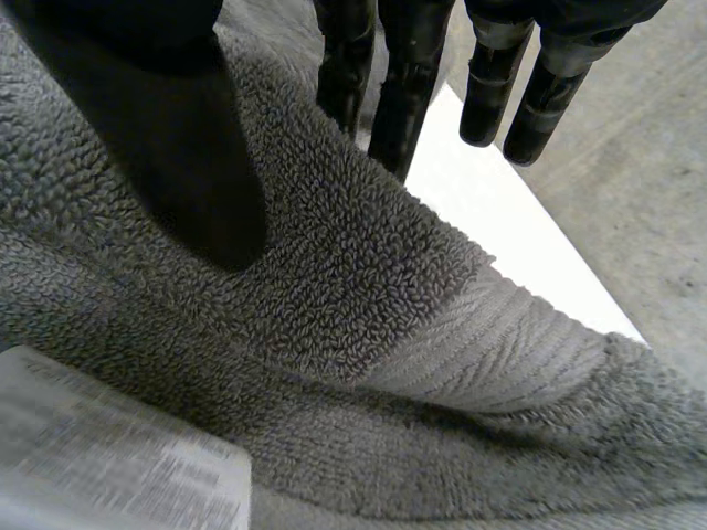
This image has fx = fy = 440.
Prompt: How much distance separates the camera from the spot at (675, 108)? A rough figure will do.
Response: The camera is 52 cm from the spot at (675, 108).

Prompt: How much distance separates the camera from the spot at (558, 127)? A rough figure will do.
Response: The camera is 61 cm from the spot at (558, 127).

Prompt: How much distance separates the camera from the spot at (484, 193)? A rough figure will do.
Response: The camera is 47 cm from the spot at (484, 193).

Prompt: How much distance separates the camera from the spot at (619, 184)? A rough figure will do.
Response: The camera is 56 cm from the spot at (619, 184).

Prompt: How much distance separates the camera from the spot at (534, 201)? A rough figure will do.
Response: The camera is 60 cm from the spot at (534, 201).

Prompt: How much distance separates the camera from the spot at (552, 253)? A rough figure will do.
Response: The camera is 51 cm from the spot at (552, 253).

